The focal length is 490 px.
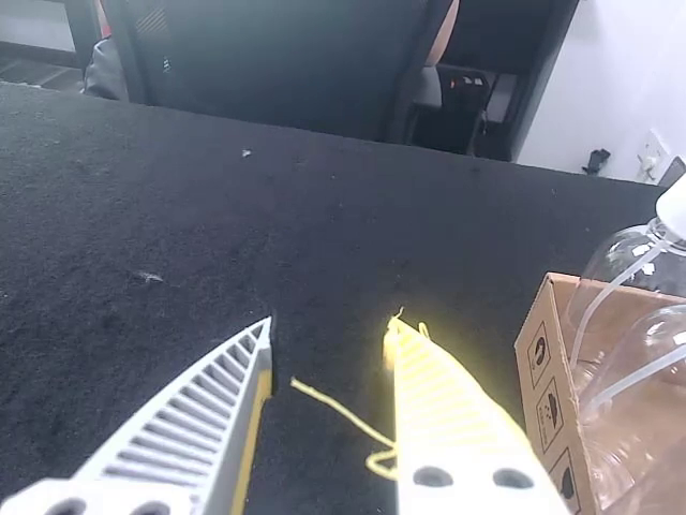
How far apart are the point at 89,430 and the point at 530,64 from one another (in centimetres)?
124.6

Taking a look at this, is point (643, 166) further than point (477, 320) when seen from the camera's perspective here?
Yes

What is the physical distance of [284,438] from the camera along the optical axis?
0.671 ft

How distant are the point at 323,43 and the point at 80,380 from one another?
460mm

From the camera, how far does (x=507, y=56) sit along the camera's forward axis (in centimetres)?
116.6

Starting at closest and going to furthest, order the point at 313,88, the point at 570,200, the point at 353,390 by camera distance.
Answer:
the point at 353,390
the point at 570,200
the point at 313,88

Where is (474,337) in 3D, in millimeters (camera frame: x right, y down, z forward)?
(75, 45, 256)

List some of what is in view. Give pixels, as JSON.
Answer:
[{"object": "yellow thread", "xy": [344, 412]}]

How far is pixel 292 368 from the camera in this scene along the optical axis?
22.9 cm

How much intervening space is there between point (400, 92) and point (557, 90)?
3.132 feet

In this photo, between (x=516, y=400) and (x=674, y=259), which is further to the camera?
(x=516, y=400)

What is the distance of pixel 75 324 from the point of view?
0.772 ft

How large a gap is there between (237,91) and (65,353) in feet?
1.477

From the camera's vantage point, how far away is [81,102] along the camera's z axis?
42.0 cm

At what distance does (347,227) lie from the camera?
317 mm

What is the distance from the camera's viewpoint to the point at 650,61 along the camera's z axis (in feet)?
4.067

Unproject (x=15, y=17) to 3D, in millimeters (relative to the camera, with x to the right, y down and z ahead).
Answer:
(-966, -715, 1486)

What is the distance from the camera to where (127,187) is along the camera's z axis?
33.0 cm
